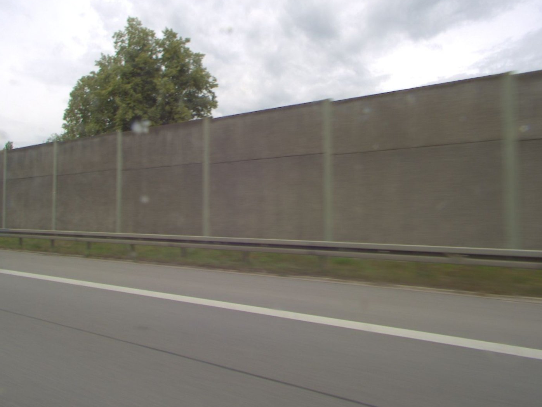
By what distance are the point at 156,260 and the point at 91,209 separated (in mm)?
5769

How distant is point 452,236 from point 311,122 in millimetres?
4420

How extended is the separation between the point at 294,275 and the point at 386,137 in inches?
161

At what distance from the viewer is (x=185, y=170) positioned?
1247cm

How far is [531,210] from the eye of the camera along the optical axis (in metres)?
8.54

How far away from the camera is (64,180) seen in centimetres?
1536

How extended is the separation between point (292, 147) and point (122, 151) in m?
6.84

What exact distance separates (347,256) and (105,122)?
2985cm

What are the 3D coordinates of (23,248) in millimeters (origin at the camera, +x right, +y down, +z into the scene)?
(-9166, 1611, 13248)

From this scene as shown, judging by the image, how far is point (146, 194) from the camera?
521 inches

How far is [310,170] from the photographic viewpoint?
34.9ft

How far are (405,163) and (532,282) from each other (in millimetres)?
3487

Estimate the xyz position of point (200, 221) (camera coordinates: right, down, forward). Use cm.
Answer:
(-227, 56, 1214)

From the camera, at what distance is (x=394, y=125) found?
973 centimetres

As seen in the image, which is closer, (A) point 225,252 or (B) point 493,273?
(B) point 493,273

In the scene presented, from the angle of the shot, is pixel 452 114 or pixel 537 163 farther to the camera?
pixel 452 114

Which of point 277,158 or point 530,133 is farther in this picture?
point 277,158

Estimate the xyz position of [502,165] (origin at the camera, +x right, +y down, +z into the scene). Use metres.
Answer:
(4.96, -0.80, 8.77)

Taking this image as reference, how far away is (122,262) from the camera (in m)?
10.1

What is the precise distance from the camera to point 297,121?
10.8 metres

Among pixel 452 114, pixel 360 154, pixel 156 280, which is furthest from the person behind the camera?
pixel 360 154

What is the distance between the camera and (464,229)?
9.02 m

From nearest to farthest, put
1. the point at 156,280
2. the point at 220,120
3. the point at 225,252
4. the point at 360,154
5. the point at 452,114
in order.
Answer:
the point at 156,280 < the point at 452,114 < the point at 360,154 < the point at 225,252 < the point at 220,120
